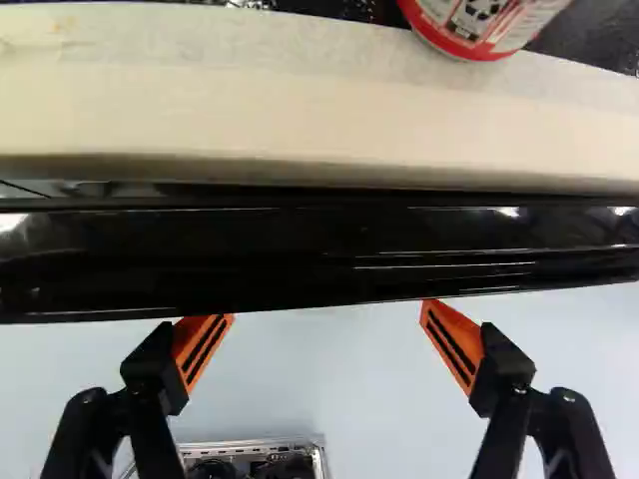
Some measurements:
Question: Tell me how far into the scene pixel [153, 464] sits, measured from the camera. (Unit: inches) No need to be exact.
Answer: 3 in

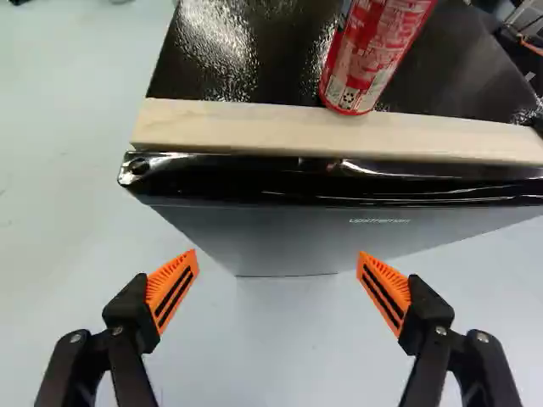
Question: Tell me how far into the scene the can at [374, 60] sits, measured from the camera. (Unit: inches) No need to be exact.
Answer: 6 in

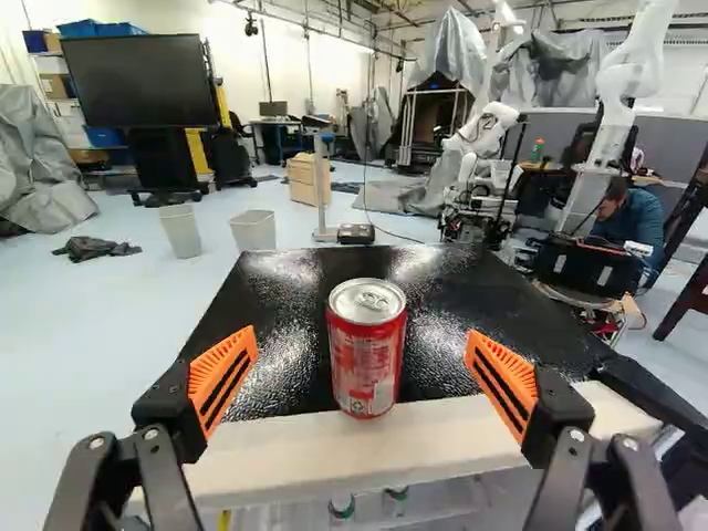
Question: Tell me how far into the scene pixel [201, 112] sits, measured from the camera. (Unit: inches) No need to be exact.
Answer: 117 in

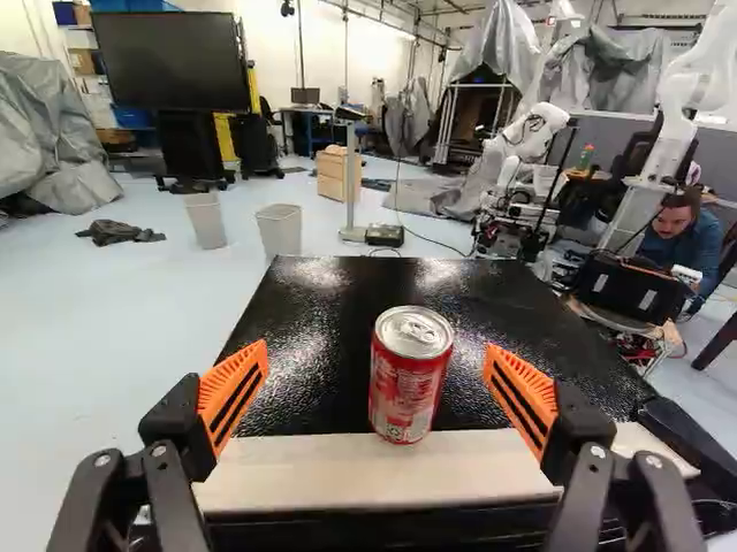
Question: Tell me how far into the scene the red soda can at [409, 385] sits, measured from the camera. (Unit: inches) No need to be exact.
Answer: 7 in

